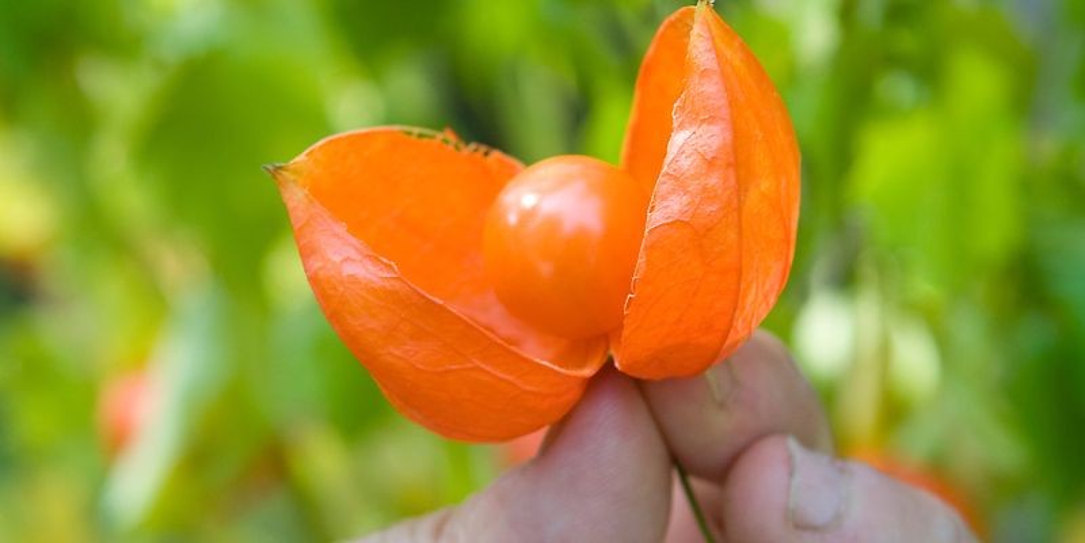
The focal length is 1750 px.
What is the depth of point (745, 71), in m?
0.176
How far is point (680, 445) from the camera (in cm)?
20.2
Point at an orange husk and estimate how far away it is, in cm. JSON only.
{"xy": [425, 283], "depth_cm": 19.7}
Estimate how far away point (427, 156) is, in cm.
19.5
